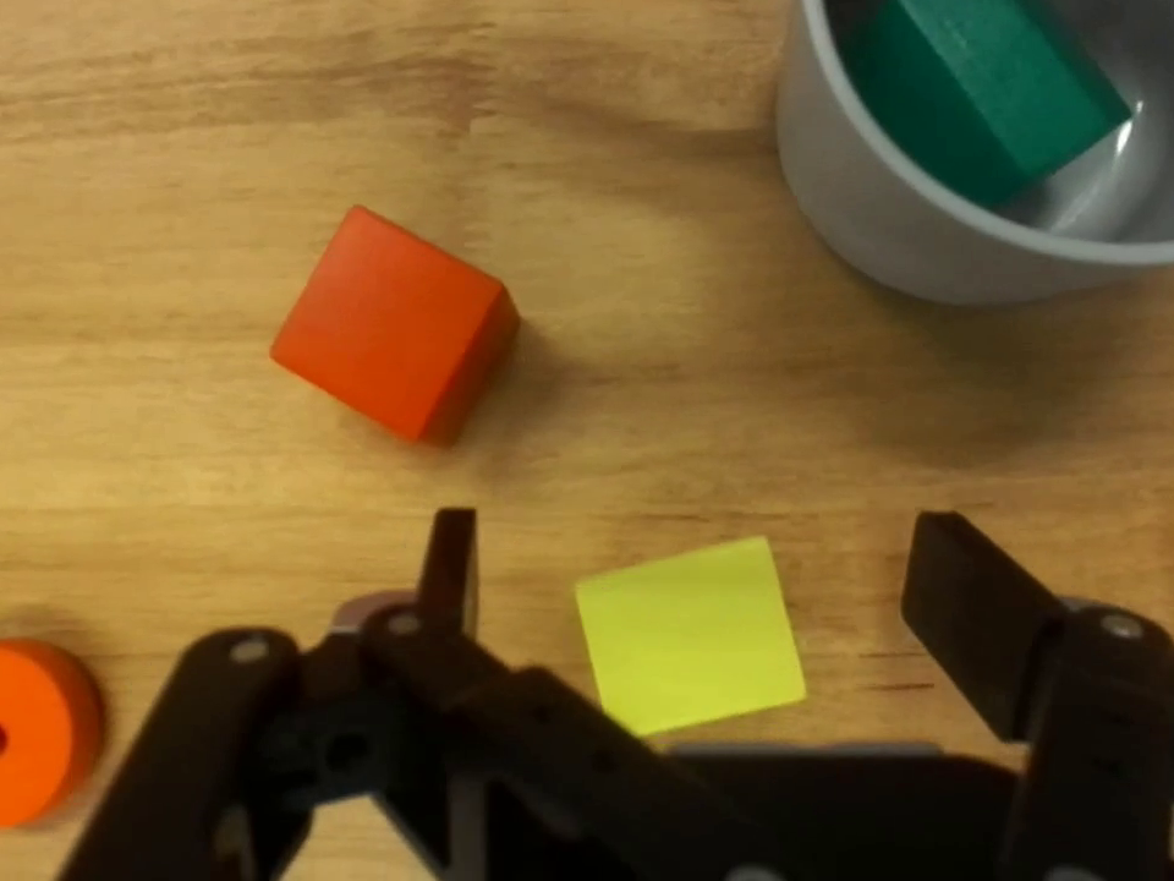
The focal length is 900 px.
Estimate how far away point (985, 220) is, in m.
0.123
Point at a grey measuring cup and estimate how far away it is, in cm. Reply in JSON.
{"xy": [914, 234], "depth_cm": 13.9}
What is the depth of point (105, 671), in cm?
19.0
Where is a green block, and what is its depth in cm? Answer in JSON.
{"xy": [988, 98], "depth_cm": 14.0}
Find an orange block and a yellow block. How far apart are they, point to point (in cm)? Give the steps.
Orange block: pixel (398, 324), depth ≈ 15.9 cm
Yellow block: pixel (691, 636), depth ≈ 15.1 cm
Gap across the image ≈ 7.4 cm
Depth gap = 15.9 - 15.1 = 0.8 cm
Total distance = sqrt(gap across the image^2 + depth gap^2) = sqrt(7.4^2 + 0.8^2) = 7.4 cm
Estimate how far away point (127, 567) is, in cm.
19.1
